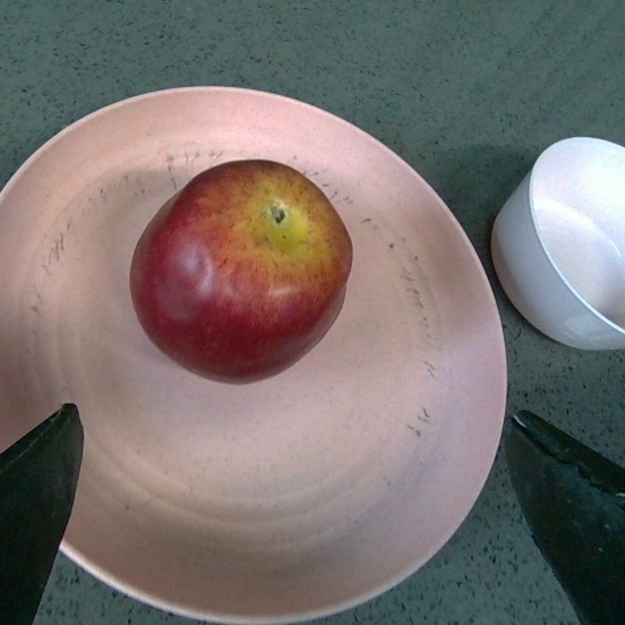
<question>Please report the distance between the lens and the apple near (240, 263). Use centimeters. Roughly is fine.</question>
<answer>Around 17 centimeters.</answer>
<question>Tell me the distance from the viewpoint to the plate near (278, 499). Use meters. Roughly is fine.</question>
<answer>Maybe 0.20 meters.</answer>
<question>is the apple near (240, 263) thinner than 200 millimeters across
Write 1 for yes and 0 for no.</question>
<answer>1</answer>
